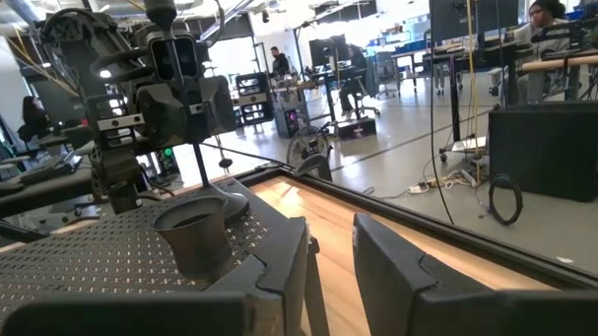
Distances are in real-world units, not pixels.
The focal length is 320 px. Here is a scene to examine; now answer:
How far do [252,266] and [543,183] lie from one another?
2.705 m

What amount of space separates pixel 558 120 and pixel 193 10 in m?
4.512

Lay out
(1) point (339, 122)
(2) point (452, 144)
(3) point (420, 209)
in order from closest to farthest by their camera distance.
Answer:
(3) point (420, 209) → (2) point (452, 144) → (1) point (339, 122)

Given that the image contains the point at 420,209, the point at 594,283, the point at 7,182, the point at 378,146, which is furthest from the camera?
the point at 378,146

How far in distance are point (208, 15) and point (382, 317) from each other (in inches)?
208.65

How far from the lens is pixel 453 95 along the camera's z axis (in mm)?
3114

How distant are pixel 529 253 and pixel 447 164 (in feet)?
9.837

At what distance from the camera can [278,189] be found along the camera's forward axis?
2.453ft

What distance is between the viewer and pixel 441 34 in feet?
9.426

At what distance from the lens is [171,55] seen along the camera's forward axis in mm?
324

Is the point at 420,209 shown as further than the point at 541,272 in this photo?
Yes

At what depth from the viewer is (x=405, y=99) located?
526.1 cm

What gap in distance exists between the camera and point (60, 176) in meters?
1.109

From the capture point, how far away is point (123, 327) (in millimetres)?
36

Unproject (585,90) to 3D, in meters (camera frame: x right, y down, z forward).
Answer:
(2.447, -0.664, 2.693)

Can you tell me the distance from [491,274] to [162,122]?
38.6 centimetres

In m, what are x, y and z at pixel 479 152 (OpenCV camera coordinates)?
(1.549, -0.135, 2.721)

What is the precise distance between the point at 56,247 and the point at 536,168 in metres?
2.646

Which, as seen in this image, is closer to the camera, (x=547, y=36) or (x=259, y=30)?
(x=547, y=36)

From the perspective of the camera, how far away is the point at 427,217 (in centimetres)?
46.0

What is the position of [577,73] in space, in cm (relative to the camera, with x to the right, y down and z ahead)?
(214.2, -72.6, 242.6)

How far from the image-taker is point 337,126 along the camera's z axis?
15.731 ft

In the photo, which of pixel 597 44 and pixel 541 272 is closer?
pixel 541 272
